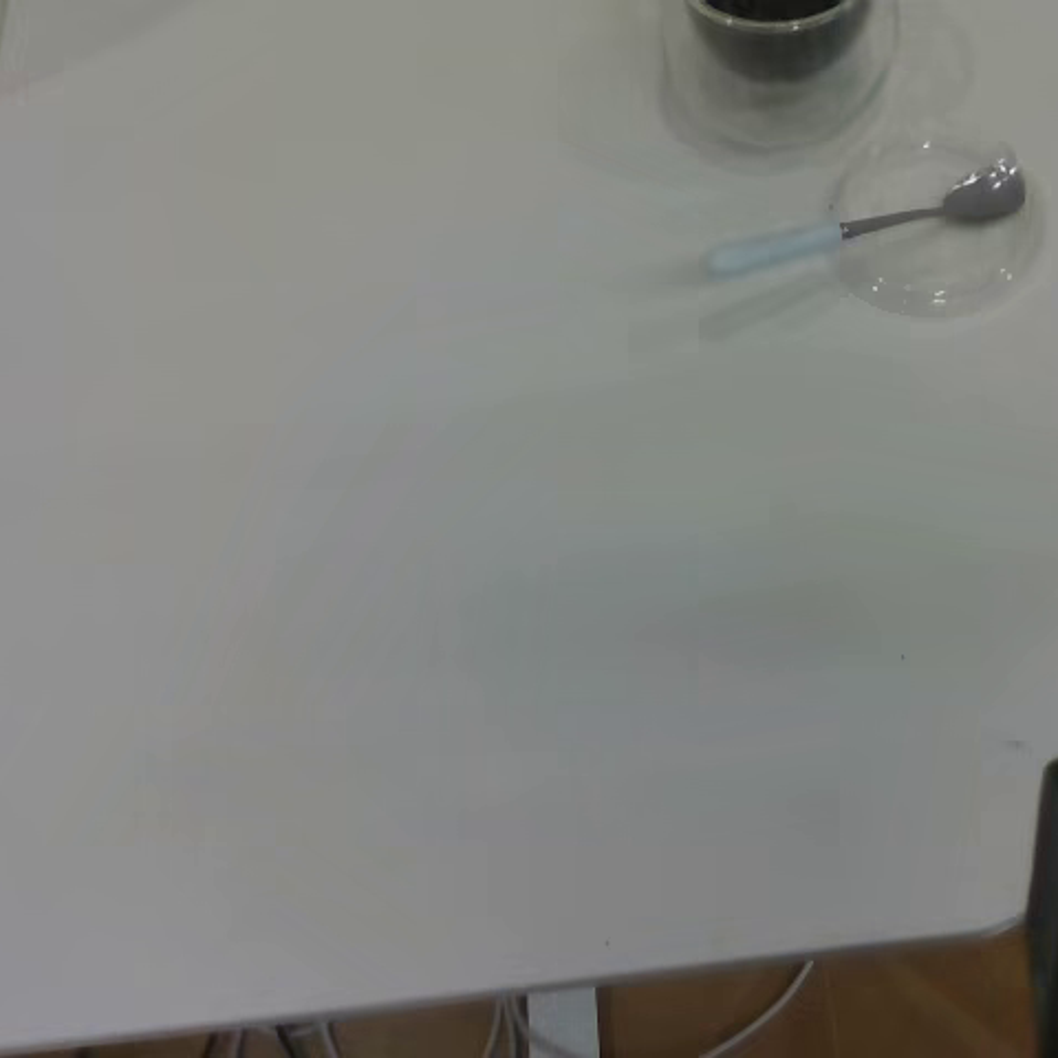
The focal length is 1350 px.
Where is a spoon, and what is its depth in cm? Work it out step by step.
Pixel: (990, 192)
Endpoints: (720, 277), (1024, 180)
Span in the image = √((1024 − 720)² + (277 − 180)²) = 319 px
True span ≈ 13.2 cm
Distance = focal length × true span ÷ span in the image = 1350 × 13.2 ÷ 319 = 55.9 cm
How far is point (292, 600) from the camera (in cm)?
51.2
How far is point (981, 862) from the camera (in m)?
0.447
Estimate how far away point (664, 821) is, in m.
0.462
